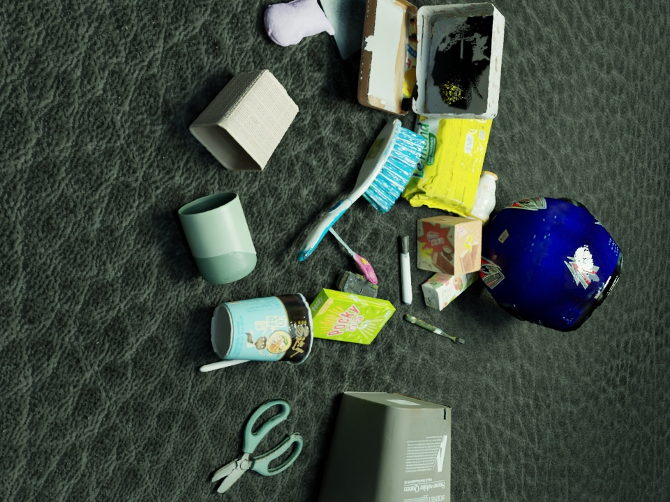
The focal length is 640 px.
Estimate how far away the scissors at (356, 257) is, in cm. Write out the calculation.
Edges: (333, 227), (377, 284)
Physical size across the view ≈ 11.9 cm
Size in pixels = √((377 - 333)² + (284 - 227)²) = 72 px
Depth = focal length × physical size / size in pixels = 640 × 11.9 / 72 = 105.8 cm
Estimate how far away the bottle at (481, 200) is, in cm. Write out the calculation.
Edges: (494, 173), (476, 219)
Physical size across the view ≈ 9.6 cm
Size in pixels = √((494 - 476)² + (219 - 173)²) = 49 px
Depth = focal length × physical size / size in pixels = 640 × 9.6 / 49 = 125.4 cm
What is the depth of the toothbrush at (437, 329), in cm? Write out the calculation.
Edges: (404, 316), (464, 343)
Physical size across the view ≈ 12.9 cm
Size in pixels = √((464 - 404)² + (343 - 316)²) = 66 px
Depth = focal length × physical size / size in pixels = 640 × 12.9 / 66 = 125.1 cm
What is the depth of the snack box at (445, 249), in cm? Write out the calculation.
Edges: (417, 245), (481, 245)
Physical size across the view ≈ 11.8 cm
Size in pixels = 481 - 417 = 64 px
Depth = focal length × physical size / size in pixels = 640 × 11.8 / 64 = 118.0 cm
